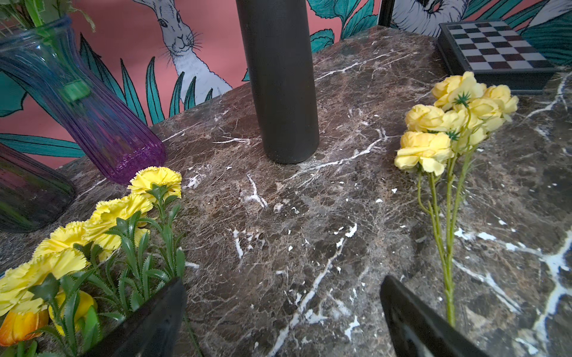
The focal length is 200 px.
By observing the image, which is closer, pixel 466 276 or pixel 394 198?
pixel 466 276

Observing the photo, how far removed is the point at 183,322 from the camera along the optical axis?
21.6 cm

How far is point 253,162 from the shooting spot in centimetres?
35.4

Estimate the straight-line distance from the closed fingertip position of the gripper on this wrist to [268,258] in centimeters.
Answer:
15.8

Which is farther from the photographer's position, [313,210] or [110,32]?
[110,32]

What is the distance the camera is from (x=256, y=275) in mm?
235

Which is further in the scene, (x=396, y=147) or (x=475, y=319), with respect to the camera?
(x=396, y=147)

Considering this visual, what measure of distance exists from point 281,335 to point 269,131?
231 millimetres

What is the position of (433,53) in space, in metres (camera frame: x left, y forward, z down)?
(-0.380, 0.498, -0.280)

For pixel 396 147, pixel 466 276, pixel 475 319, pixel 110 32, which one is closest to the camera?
pixel 475 319

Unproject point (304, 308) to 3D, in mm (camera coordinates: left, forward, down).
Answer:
(-24, 208, 132)

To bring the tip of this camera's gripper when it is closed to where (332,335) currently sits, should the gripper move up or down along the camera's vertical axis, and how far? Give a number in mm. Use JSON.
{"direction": "down", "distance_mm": 95}

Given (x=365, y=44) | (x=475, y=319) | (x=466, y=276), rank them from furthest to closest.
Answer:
(x=365, y=44) > (x=466, y=276) > (x=475, y=319)

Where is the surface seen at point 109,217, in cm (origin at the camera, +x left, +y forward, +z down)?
(21.7, 25.3, 5.3)

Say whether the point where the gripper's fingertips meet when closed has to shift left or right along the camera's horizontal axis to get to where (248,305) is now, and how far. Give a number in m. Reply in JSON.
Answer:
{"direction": "left", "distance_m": 0.035}

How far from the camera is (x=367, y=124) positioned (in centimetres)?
37.1

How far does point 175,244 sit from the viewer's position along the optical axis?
274 millimetres

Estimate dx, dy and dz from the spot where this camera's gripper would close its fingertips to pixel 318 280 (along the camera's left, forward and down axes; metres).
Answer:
(-0.042, 0.127, 0.061)

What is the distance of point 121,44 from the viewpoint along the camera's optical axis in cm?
41.0

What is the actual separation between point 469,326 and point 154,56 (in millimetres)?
646

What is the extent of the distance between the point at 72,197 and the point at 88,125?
0.516 feet

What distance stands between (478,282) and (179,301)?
27.0 centimetres

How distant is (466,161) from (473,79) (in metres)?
0.118

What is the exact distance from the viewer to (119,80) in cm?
43.8

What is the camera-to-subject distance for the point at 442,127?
264mm

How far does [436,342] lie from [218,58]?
601mm

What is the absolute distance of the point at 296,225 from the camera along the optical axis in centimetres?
26.7
